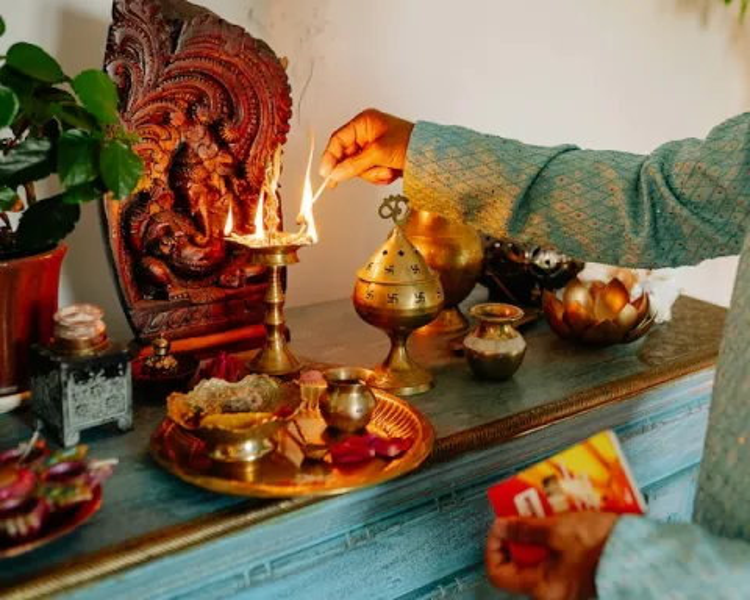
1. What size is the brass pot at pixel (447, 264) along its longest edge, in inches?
5.8 inches.
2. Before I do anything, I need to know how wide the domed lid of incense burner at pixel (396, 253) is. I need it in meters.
roughly 0.094 meters
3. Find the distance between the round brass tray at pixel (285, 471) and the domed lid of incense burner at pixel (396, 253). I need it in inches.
I get 11.5 inches.
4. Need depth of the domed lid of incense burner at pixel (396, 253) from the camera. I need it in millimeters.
The domed lid of incense burner at pixel (396, 253) sits about 1306 millimeters away.
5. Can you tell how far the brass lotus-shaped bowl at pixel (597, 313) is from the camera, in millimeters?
Roughly 1440 millimeters from the viewpoint.
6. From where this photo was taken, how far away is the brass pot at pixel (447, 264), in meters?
Depth: 1.475 meters.
